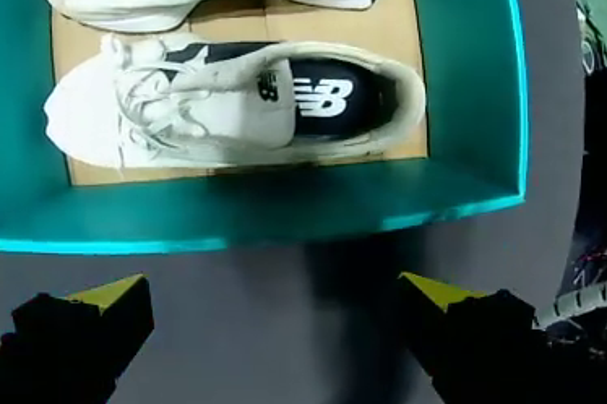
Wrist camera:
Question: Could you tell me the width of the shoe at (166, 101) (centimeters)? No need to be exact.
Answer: About 8 cm across.

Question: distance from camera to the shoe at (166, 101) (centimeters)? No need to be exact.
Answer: About 21 cm.

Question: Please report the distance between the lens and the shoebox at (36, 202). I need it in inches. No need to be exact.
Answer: Depth: 9 in.

